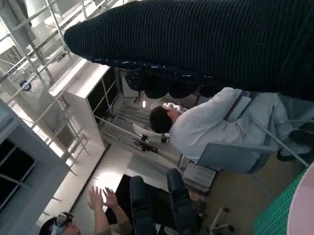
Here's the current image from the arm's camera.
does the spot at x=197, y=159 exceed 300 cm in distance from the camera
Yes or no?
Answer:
no
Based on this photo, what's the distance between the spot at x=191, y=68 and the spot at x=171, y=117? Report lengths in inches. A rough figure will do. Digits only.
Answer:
41
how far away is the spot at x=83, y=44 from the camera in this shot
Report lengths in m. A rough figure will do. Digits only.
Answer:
0.08
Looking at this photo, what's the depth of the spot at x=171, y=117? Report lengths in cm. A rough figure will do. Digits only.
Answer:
110
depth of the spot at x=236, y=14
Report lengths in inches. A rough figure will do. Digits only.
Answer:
2
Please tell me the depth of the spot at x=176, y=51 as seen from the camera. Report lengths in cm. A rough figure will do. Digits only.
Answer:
6
